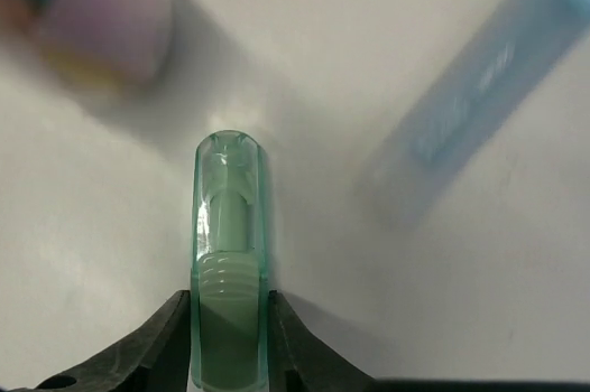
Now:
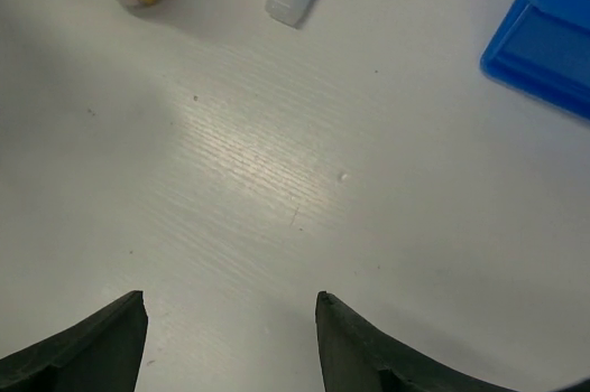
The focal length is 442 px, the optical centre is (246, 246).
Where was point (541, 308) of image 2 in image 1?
out of view
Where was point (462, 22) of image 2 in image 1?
out of view
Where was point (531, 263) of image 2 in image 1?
out of view
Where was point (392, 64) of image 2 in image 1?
[539, 343]
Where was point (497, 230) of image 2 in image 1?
out of view
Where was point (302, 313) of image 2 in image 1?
out of view
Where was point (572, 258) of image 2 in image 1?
out of view
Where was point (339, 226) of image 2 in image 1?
out of view
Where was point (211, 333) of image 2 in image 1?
out of view
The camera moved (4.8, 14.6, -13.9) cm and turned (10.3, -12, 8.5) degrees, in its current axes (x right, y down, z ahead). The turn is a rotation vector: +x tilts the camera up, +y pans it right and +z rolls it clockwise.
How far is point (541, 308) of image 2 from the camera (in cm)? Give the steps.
Match in image 1: out of view, so can't triangulate
Depth by eye ≈ 24.0 cm
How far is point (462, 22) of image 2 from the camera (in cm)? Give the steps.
Match in image 1: out of view, so can't triangulate
Depth by eye ≈ 24.6 cm
